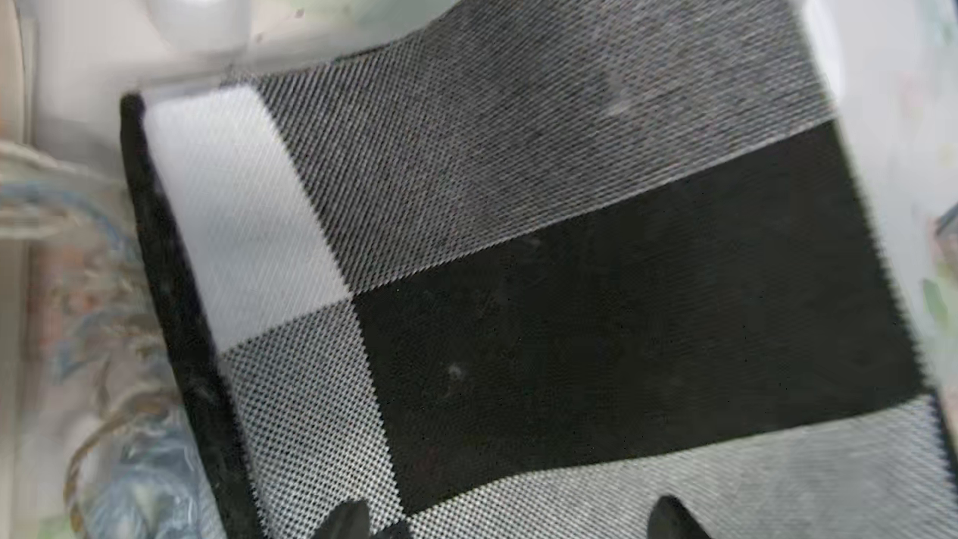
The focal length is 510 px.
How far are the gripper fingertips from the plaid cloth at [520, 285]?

3.1 inches

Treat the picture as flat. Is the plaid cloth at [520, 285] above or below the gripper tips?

above

